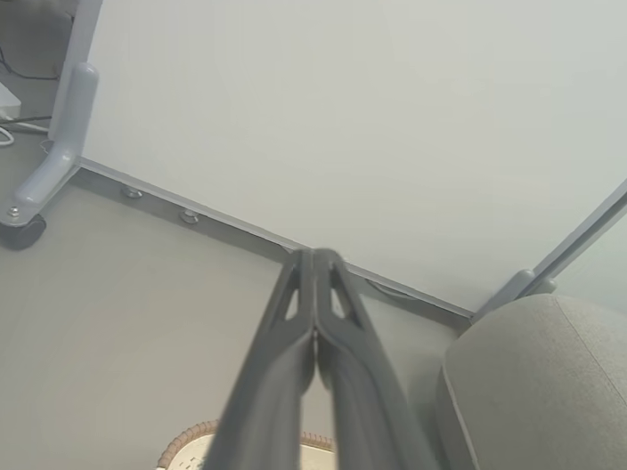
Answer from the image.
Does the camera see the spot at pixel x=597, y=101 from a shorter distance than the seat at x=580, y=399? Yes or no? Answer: no
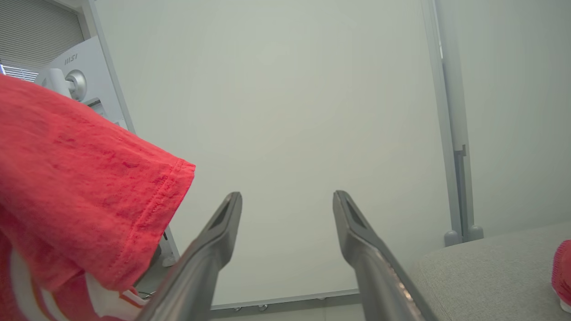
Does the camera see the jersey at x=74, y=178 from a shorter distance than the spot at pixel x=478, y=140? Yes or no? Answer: yes
